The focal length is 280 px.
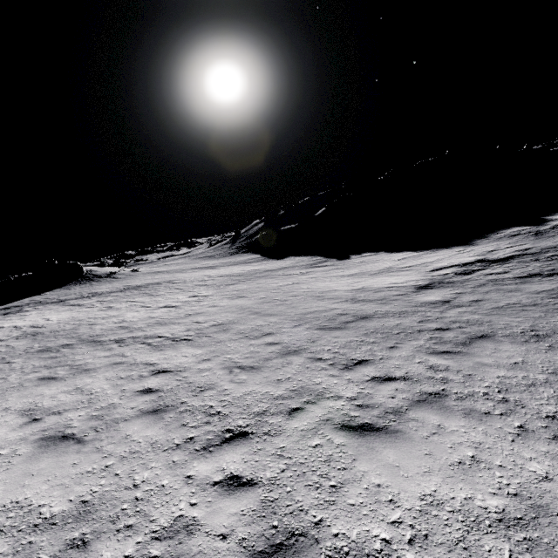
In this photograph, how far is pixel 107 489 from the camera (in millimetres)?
4219

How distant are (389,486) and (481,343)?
6.22 metres

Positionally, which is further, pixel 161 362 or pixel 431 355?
pixel 161 362

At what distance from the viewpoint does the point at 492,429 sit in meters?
4.89

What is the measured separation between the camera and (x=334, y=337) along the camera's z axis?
988cm

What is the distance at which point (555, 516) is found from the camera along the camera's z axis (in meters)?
3.35

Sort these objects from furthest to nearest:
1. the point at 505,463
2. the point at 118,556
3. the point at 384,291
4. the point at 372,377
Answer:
the point at 384,291
the point at 372,377
the point at 505,463
the point at 118,556

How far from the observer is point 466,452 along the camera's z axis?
4422 millimetres

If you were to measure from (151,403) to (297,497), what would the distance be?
4.32 metres

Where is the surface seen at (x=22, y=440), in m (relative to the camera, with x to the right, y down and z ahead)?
(-5.14, 3.24, 5.58)

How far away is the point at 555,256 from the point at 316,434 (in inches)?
797

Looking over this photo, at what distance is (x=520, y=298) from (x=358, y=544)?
12766mm

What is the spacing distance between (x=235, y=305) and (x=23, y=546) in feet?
43.6

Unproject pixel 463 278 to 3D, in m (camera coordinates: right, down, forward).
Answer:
(10.93, -0.03, 16.53)

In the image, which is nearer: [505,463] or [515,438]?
[505,463]

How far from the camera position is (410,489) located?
3.85m

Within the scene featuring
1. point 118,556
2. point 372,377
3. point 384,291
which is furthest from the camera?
point 384,291

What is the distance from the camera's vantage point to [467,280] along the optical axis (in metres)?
16.0

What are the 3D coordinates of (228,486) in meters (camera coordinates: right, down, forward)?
(-0.74, 3.06, 4.11)

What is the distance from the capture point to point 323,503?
3.74m

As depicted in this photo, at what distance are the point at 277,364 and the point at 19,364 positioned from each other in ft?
32.3

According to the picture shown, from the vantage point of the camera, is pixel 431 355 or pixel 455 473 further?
pixel 431 355

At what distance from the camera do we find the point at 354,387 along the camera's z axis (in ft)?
21.8
